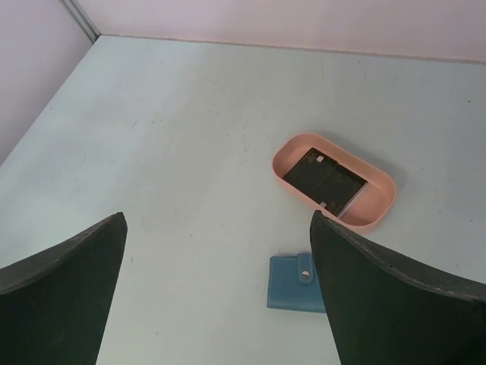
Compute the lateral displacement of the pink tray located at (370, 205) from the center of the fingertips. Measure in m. 0.23 metres right.
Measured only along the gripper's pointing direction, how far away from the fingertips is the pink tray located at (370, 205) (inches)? 8 inches.
